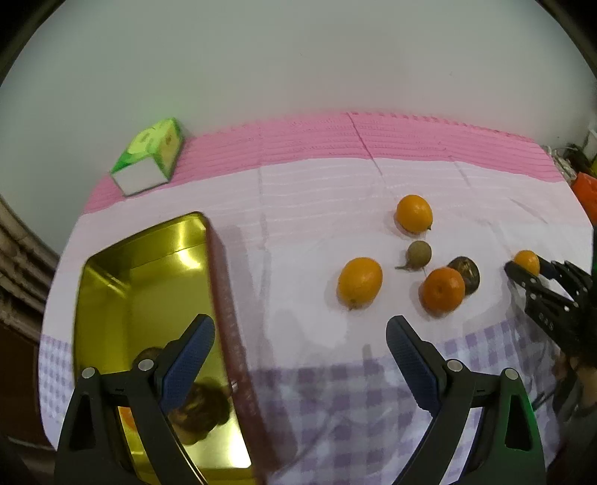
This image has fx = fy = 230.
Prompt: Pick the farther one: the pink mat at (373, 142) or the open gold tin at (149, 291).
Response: pink mat

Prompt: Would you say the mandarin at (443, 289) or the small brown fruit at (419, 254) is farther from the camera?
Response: small brown fruit

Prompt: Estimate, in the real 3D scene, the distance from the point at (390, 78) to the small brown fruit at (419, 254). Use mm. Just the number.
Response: 332

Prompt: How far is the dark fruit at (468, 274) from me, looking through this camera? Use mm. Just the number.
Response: 167

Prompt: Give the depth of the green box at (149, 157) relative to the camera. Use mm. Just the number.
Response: 260

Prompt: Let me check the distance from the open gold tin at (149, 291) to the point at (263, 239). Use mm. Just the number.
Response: 138

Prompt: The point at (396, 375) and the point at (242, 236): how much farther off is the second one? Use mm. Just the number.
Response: 83

